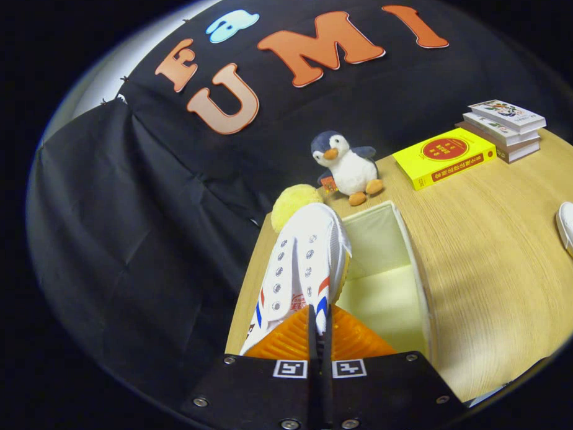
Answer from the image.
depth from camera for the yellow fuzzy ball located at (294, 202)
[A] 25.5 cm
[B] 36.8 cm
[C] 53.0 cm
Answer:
[C] 53.0 cm
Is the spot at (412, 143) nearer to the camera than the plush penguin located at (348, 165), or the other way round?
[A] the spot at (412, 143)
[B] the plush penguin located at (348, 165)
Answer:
[B] the plush penguin located at (348, 165)
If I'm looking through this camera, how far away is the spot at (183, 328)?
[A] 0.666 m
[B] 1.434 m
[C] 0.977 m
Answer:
[A] 0.666 m
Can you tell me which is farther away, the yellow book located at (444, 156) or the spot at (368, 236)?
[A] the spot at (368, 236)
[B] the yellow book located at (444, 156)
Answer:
[B] the yellow book located at (444, 156)
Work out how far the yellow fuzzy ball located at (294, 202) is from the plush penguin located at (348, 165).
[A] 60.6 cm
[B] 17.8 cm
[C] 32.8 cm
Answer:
[B] 17.8 cm
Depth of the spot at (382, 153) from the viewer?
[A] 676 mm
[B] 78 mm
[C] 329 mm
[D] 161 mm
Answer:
[A] 676 mm
